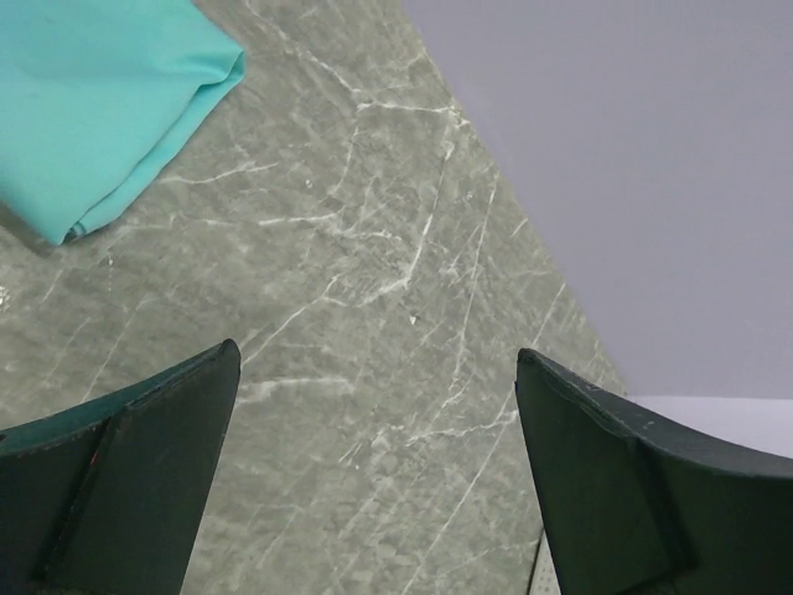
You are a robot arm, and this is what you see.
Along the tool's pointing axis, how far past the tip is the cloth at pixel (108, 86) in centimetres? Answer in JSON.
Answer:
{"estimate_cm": 18.2}
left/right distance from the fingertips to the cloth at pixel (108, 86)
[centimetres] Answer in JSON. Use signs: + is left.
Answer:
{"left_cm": 15.8}
